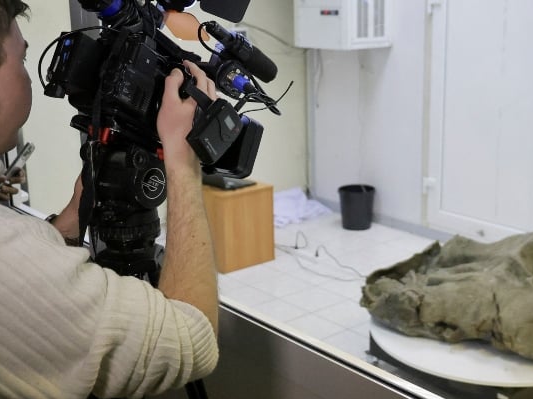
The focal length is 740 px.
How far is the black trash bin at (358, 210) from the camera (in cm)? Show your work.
Edges: (356, 184), (356, 230)
Actual size ~ 26.3 cm
Apparent size = 230 - 184 = 46 px
Depth = focal length * actual size / apparent size = 740 * 26.3 / 46 = 423.1 cm
